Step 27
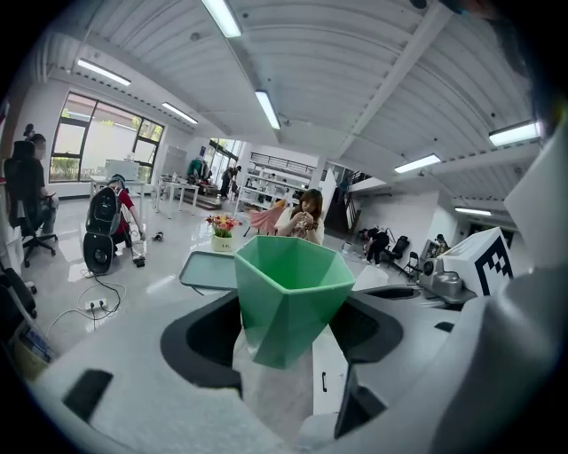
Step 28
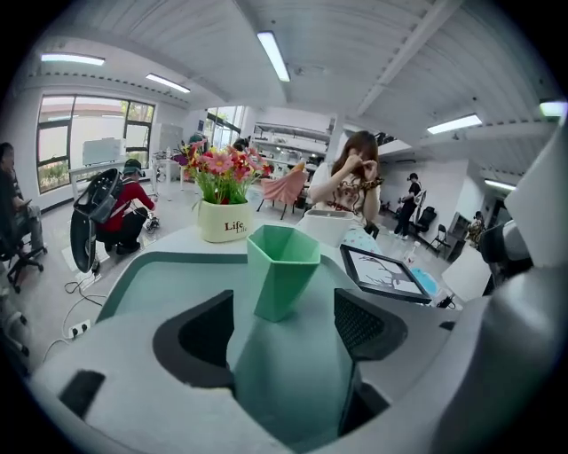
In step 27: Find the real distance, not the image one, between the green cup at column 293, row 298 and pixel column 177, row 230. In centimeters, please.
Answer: In the real scene, the green cup at column 293, row 298 and pixel column 177, row 230 are separated by 279 cm, point to point.
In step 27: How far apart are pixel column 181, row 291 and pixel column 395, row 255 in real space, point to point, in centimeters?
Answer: The distance of pixel column 181, row 291 from pixel column 395, row 255 is about 549 cm.
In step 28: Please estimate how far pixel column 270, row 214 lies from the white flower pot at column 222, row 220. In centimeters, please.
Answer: The distance from pixel column 270, row 214 to the white flower pot at column 222, row 220 is 213 cm.
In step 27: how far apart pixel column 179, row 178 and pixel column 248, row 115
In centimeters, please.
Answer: The distance from pixel column 179, row 178 to pixel column 248, row 115 is 221 cm.
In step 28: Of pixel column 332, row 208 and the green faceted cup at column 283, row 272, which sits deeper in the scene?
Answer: Out of pixel column 332, row 208 and the green faceted cup at column 283, row 272, the one further from the camera is pixel column 332, row 208.
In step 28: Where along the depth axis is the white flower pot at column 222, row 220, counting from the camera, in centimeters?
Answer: As far as I can tell, the white flower pot at column 222, row 220 is 24 cm from the camera.
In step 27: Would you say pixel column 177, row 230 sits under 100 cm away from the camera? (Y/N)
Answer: N.
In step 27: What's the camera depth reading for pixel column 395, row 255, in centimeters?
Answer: Pixel column 395, row 255 sits 378 cm from the camera.
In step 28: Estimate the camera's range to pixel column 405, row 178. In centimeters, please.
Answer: Pixel column 405, row 178 is at a depth of 397 cm.
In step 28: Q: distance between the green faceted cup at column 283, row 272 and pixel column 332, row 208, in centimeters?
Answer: Measured in 3D, the distance from the green faceted cup at column 283, row 272 to pixel column 332, row 208 is 76 cm.
